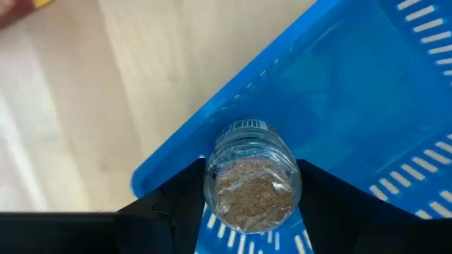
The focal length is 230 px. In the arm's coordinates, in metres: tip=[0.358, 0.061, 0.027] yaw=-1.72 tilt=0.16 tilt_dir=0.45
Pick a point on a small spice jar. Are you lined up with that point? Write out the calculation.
Small spice jar: at (251, 177)
Going straight down, the gripper lands at: (249, 169)
Gap right in the image ≈ 0.001 m
Gap up in the image ≈ 0.008 m, after correcting for the viewing angle (in raw pixels, the point is below the landing spot)
Image right, in the arm's axes = (cos(yaw), sin(yaw)) = (cos(-1.72), sin(-1.72)) = (-0.149, -0.989)
Image up, in the arm's axes = (-sin(yaw), cos(yaw)) = (0.989, -0.149)
Move = gap right × image right + gap up × image up = 0.001 × (-0.149, -0.989) + 0.008 × (0.989, -0.149) = (0.008, -0.002) m
New position = tip + move = (0.358, 0.061) + (0.008, -0.002) = (0.366, 0.059) m
Distance to move = √(0.008² + (-0.002)²) = 0.008 m
Lined up (within 0.02 m)? 0.008 < 0.02, so yes
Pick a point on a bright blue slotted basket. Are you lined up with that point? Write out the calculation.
Bright blue slotted basket: at (346, 84)
Going straight down, the gripper lands at: (249, 169)
Gap right in the image ≈ 0.053 m
Gap up in the image ≈ 0.039 m
Image right, in the arm's axes = (cos(yaw), sin(yaw)) = (cos(-1.72), sin(-1.72)) = (-0.149, -0.989)
Image up, in the arm's axes = (-sin(yaw), cos(yaw)) = (0.989, -0.149)
Move = gap right × image right + gap up × image up = 0.053 × (-0.149, -0.989) + 0.039 × (0.989, -0.149) = (0.031, -0.058) m
New position = tip + move = (0.358, 0.061) + (0.031, -0.058) = (0.389, 0.003) m
Distance to move = √(0.031² + (-0.058)²) = 0.066 m
Lined up (within 0.02 m)? 0.066 ≥ 0.02, so no
